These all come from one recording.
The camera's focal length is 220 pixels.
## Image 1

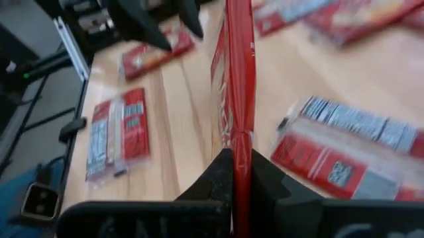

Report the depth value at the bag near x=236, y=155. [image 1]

0.085 metres

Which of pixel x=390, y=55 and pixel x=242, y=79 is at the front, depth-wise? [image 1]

Pixel x=242, y=79

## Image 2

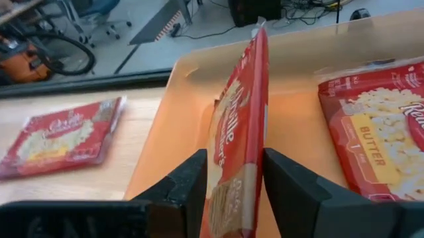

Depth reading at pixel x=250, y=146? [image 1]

0.086 metres

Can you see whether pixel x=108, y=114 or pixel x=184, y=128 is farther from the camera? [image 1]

Pixel x=108, y=114

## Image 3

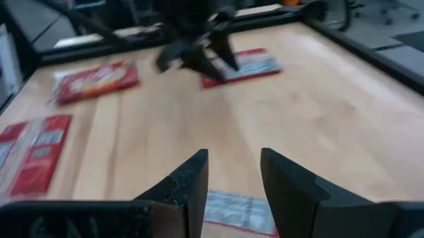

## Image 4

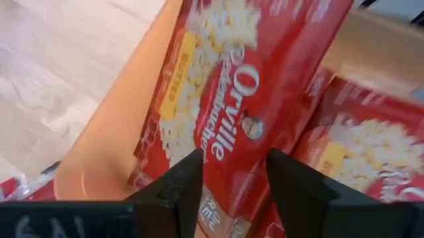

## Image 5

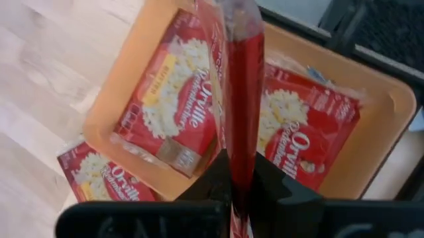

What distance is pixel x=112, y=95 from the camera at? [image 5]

0.221 metres

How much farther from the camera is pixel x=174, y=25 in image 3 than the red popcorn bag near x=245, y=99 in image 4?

0.204 metres

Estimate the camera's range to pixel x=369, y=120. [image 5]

0.204 metres

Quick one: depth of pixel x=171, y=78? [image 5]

0.230 metres

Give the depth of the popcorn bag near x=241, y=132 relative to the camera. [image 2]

0.111 metres

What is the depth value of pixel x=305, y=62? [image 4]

0.092 metres

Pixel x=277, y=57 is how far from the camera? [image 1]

0.342 metres

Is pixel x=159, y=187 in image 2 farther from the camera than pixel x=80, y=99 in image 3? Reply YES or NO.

NO

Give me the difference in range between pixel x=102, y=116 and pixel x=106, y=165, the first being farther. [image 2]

0.042 metres

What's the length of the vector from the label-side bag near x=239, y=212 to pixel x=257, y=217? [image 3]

0.019 metres

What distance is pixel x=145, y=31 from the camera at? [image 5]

0.216 metres

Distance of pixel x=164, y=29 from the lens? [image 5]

0.228 metres

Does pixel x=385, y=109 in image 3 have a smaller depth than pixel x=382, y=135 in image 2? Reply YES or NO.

NO

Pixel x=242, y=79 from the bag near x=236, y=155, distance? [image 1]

0.031 metres

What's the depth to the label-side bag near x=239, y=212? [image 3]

0.221 metres

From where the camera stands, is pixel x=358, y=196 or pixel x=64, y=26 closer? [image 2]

Pixel x=358, y=196

